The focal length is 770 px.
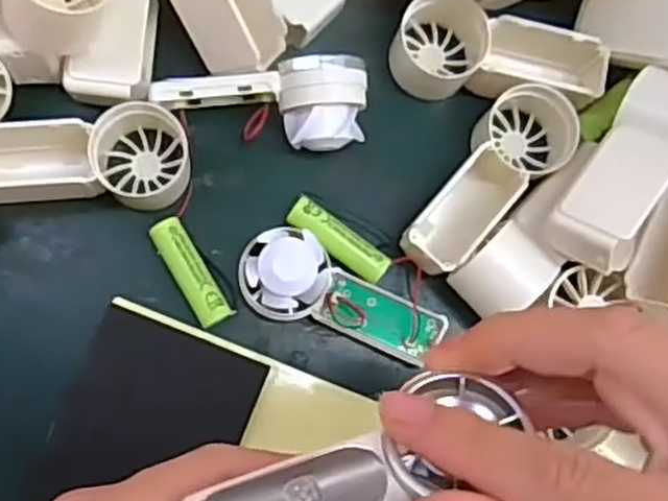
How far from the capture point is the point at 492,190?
0.359m

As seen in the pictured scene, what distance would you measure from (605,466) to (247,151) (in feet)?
0.730

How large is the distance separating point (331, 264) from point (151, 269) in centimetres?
8.0

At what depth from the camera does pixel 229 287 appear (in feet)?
1.124

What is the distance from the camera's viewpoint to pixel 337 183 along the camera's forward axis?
1.181 feet

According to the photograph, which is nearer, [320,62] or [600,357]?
[600,357]

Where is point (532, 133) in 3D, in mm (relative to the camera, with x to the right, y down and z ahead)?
(94, -56, 370)

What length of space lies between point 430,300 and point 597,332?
0.168 m

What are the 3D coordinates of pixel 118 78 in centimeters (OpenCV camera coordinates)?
(-9.3, -7.4, 33.1)

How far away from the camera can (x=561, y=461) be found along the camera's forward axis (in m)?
0.178

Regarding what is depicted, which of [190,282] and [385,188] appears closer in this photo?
[190,282]

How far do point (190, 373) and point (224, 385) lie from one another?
0.64 inches

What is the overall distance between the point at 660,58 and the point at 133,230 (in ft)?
0.794

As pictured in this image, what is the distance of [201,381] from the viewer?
33.7cm

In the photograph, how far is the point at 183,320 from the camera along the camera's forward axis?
0.341m

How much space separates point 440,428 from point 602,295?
163mm

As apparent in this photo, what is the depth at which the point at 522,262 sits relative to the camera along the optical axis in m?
0.327

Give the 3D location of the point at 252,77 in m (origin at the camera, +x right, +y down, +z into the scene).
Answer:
(-0.035, -0.074, 0.332)

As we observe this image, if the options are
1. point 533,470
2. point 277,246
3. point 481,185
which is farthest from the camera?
point 481,185

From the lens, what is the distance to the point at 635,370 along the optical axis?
0.606ft

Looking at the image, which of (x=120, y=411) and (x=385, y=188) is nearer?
(x=120, y=411)

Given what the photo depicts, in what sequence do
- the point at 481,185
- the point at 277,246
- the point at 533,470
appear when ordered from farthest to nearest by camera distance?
the point at 481,185, the point at 277,246, the point at 533,470

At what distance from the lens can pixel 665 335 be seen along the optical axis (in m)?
0.185
